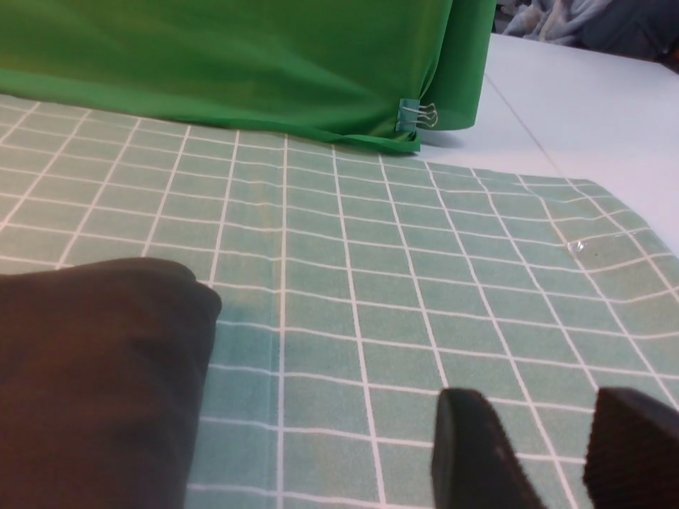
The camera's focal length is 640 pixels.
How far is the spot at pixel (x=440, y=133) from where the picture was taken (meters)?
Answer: 0.750 meters
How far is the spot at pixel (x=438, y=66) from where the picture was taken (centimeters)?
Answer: 66.9 centimeters
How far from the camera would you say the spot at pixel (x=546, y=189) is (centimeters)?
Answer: 65.4 centimeters
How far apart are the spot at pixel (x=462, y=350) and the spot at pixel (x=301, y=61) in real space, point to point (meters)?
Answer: 0.360 meters
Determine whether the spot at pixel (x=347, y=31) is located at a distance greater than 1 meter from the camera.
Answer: no
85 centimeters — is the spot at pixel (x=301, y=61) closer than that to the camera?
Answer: yes
